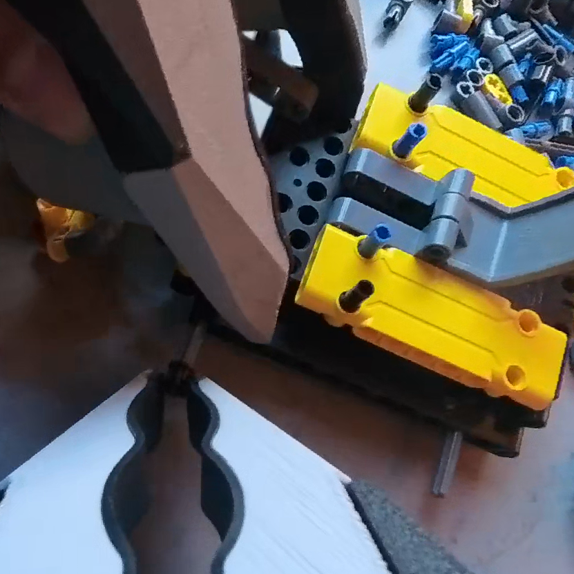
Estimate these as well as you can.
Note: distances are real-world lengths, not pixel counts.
Please compute the straight-line distance between pixel (508, 7) and pixel (405, 175).
Answer:
13 centimetres
whats closer to the camera pixel (332, 279) or pixel (570, 135)
Answer:
pixel (332, 279)
What's the z-distance of pixel (405, 175) from the camera?
Answer:
17 centimetres
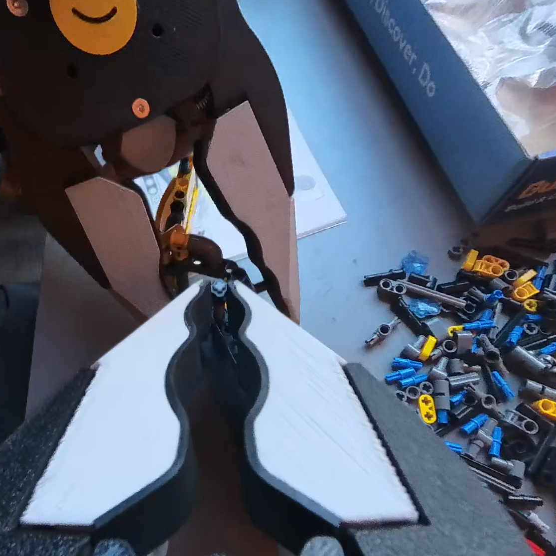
Please compute the straight-line distance between pixel (4, 207) and pixel (165, 510).
Answer:
130 centimetres
whats closer to the camera pixel (517, 391) or pixel (165, 510)
Answer:
pixel (165, 510)
What's the z-distance of pixel (26, 276) from the camera?
Answer:
99 centimetres
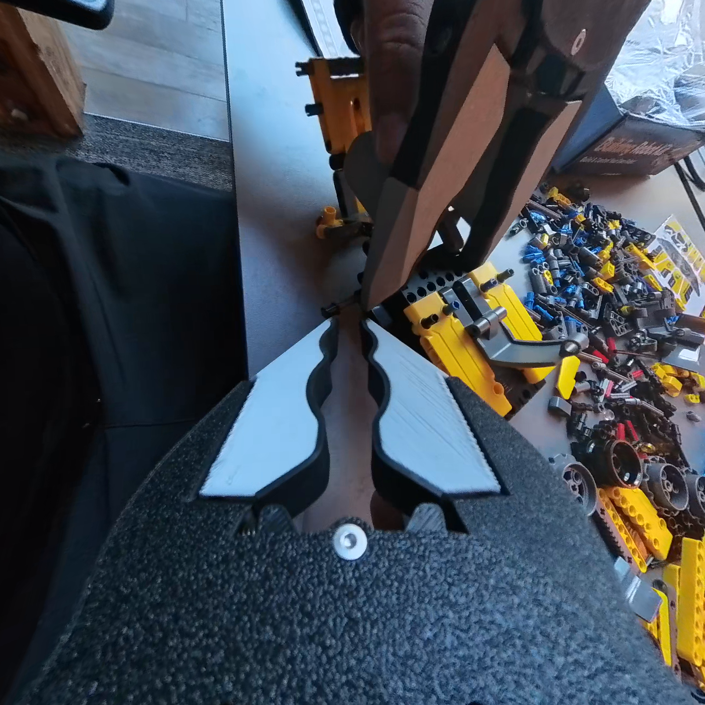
Please compute the straight-line distance between pixel (529, 104) and pixel (166, 112).
Answer:
118 centimetres
whats closer to the camera pixel (529, 104) or pixel (436, 489)
Answer:
pixel (436, 489)
What's the z-distance of pixel (174, 172) from the camera?
Answer:
86 centimetres
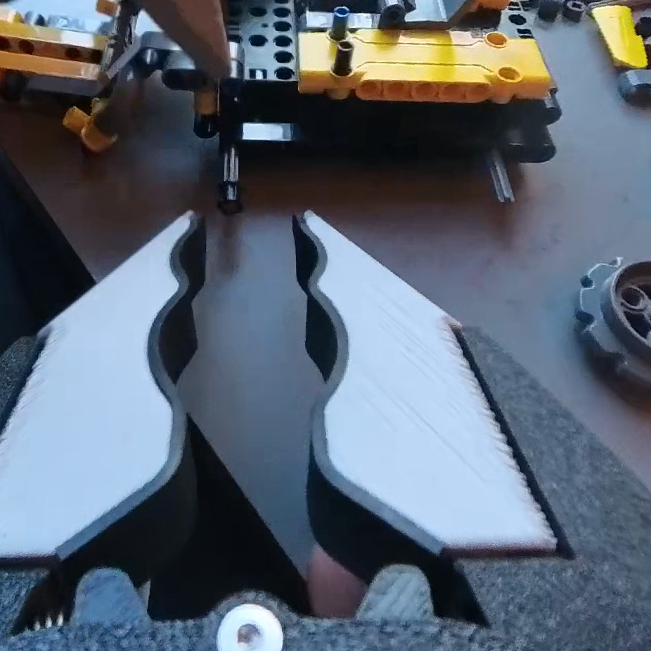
Please compute the straight-line distance between pixel (411, 134) and pixel (395, 429).
Answer:
12 centimetres
whats closer to the camera pixel (304, 574) or pixel (395, 429)
Answer:
pixel (395, 429)
What's the z-distance of pixel (411, 134) from the camera?
Answer:
18 centimetres
